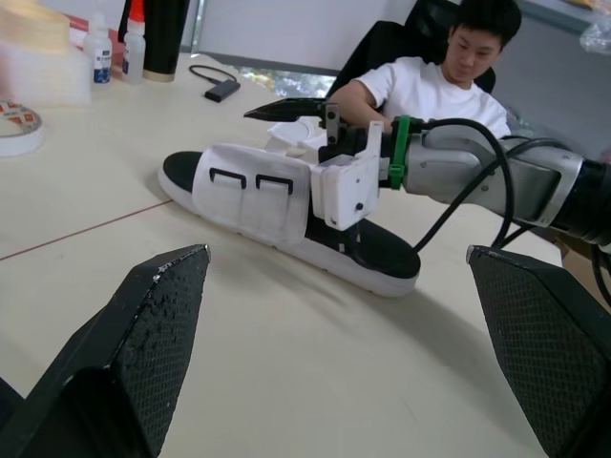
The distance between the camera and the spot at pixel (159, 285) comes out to 0.071 m.
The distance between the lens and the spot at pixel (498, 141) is 0.268 m.
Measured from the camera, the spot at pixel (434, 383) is 0.278 m away.
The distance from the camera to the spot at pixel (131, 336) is 0.060 m.
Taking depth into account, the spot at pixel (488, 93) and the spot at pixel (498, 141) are 0.836 m apart.
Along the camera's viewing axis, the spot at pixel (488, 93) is 0.977 m out.
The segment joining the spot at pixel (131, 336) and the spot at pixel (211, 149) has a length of 0.278 m.
